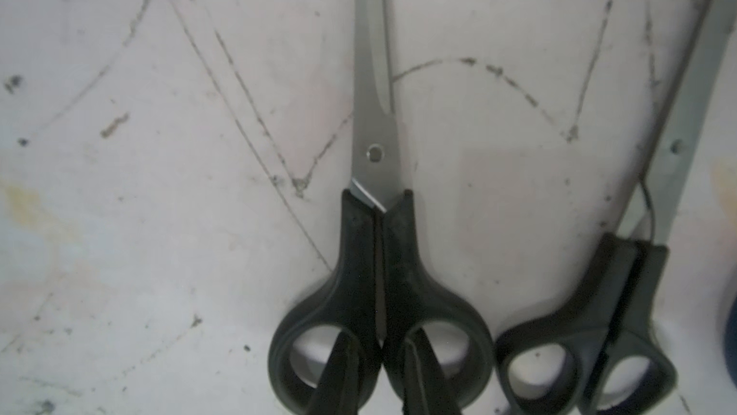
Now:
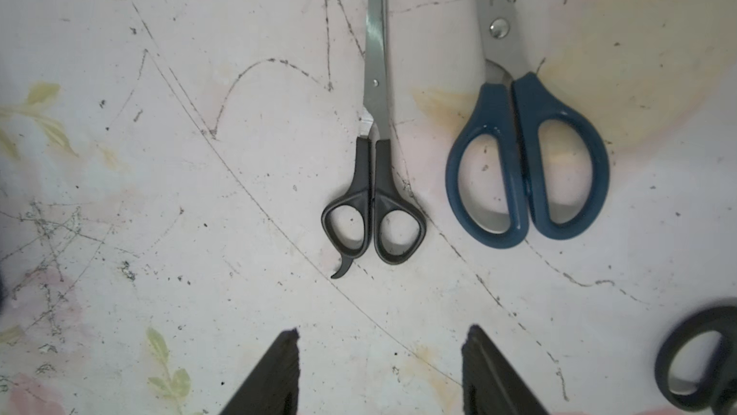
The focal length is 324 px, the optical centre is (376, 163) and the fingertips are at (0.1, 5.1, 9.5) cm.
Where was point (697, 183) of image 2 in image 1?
out of view
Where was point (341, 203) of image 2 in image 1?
[550, 340]
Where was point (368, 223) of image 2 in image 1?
[590, 373]
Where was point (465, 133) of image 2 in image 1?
out of view
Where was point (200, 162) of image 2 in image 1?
[258, 238]
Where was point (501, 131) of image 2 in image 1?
out of view
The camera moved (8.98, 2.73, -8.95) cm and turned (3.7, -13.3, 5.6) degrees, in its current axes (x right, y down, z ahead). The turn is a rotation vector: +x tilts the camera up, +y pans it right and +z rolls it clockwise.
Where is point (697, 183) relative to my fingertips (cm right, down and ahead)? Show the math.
Same point in image 1: out of view, so can't triangulate
Depth by eye ≈ 13.8 cm
Right of the camera = (x − centre x) × depth / focal length = (697 − 376) × 13.8 / 324 = 13.7 cm
Down from the camera = (y − centre y) × depth / focal length = (183 − 163) × 13.8 / 324 = 0.9 cm
From the fingertips = (right, down, depth) − fingertips = (13.7, 0.9, 13.8) − (0.1, 5.1, 9.5) = (13.6, -4.2, 4.3) cm
Between the fingers? no
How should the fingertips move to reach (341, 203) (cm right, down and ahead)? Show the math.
Same point in image 1: (550, 340)
Lens distortion: small
Corrected for the turn = (550, 340) rotated by (-3.7, 13.3, -5.6) degrees = (697, 379)
Shift in x = 697 − 341 = 356 px
Pixels from centre = 697 − 376 = 321 px
Depth = (focal length × move right − pixels from centre × move ahead) / shift = (324 × 8.98 − 321 × (-8.95)) / 356 = (2909.52 − (-2872.95)) / 356 = 5782.47 / 356 = 16.2 cm
Right of the camera ≈ -1.8 cm
Down from the camera ≈ 1.8 cm
From the fingertips = (right, down, depth) − fingertips = (-1.8, 1.8, 16.2) − (0.1, 5.1, 9.5) = (-1.9, -3.3, 6.7) cm
Between the fingers? no
